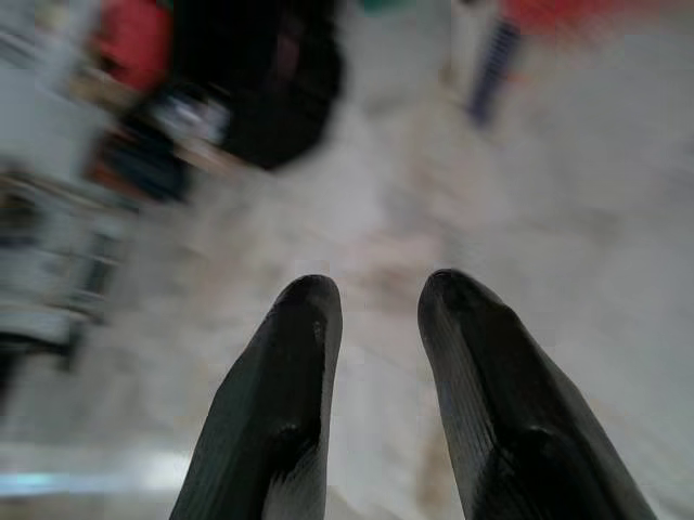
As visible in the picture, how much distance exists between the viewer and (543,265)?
2.678 feet

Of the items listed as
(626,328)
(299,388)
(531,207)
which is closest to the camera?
(299,388)

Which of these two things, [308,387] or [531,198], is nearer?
[308,387]

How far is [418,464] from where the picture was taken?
855mm

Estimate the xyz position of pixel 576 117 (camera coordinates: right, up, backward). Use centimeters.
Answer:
(44.5, 28.0, -85.8)

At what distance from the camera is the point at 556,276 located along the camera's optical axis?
2.624 ft

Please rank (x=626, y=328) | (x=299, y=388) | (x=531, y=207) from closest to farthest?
(x=299, y=388) < (x=626, y=328) < (x=531, y=207)

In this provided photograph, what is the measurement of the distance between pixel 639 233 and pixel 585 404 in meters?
0.834

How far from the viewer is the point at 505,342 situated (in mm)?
68

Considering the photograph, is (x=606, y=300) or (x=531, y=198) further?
(x=531, y=198)

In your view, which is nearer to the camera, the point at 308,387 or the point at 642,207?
the point at 308,387

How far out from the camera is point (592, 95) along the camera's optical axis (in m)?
0.850

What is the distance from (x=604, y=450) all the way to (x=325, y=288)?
0.055 meters

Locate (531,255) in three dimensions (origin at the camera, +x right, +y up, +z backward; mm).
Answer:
(346, 8, -836)

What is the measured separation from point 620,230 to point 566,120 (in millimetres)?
252

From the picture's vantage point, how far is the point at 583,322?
76.3 centimetres

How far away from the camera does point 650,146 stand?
2.537ft

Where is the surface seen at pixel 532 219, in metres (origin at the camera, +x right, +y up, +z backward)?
(0.357, 0.078, -0.855)

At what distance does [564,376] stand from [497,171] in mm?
948

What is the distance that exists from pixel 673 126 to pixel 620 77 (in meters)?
0.141

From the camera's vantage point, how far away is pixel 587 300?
0.767m

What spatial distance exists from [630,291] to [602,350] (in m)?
0.111

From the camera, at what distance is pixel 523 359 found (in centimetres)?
6.5
